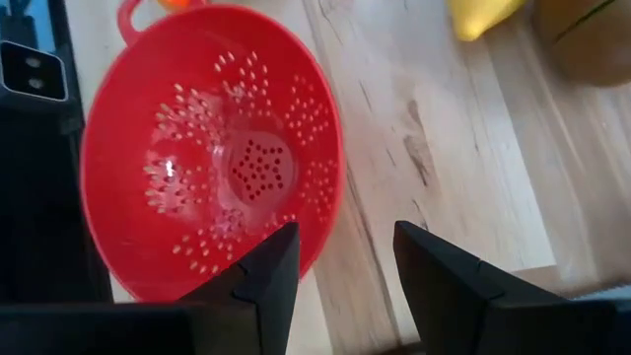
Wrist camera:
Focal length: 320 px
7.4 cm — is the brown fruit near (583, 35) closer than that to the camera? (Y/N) N
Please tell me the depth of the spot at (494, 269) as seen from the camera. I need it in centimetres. Looks like 7.0 cm.
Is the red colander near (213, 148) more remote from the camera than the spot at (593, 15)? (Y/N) Y
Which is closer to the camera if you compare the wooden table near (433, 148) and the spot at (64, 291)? The wooden table near (433, 148) is in front.
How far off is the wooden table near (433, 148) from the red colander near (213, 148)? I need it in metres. 0.130 m or so.
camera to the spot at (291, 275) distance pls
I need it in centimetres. The depth is 8.7 cm.
